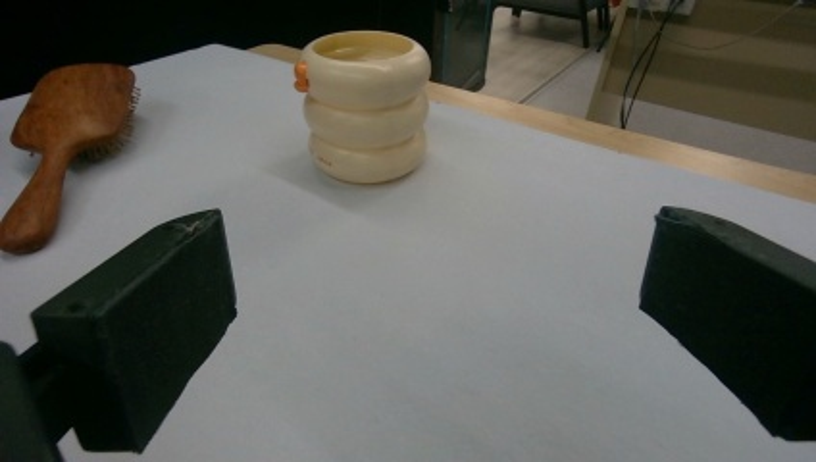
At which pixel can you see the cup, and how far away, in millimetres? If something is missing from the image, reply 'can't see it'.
column 366, row 106, 304 millimeters
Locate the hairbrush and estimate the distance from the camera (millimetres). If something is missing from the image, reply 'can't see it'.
column 60, row 145, 334 millimeters
